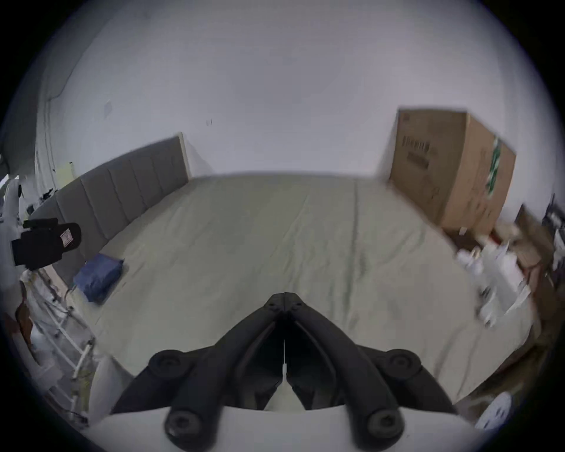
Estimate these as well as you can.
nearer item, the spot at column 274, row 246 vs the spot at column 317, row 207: the spot at column 274, row 246
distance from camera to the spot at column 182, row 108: 35.1 inches
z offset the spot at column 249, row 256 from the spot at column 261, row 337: 15.0 inches
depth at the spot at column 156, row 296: 12.7 inches
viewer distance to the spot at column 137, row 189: 27.3 inches
